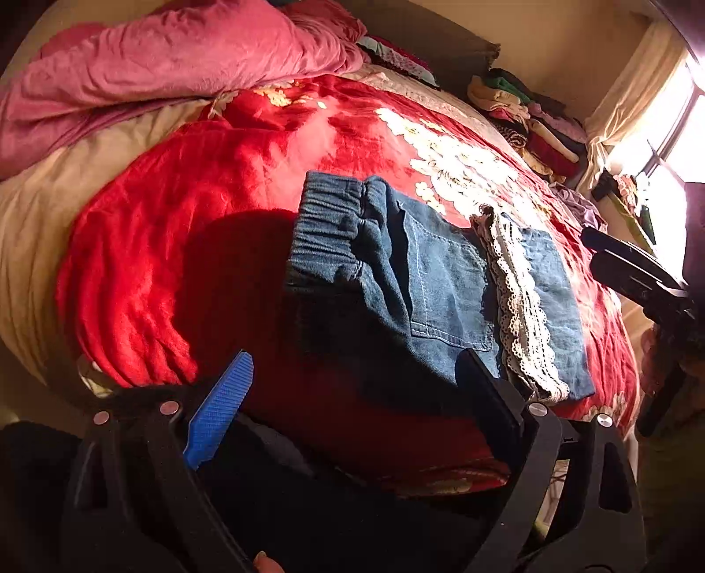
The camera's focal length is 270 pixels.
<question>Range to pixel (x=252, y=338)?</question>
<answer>15.4 cm</answer>
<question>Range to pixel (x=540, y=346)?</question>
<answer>20.3 cm</answer>
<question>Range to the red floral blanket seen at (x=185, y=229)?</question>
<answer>16.4 cm</answer>
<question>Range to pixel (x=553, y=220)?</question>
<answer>46.2 cm</answer>
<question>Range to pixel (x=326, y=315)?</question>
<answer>14.1 cm</answer>
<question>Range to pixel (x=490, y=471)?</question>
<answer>19.4 cm</answer>
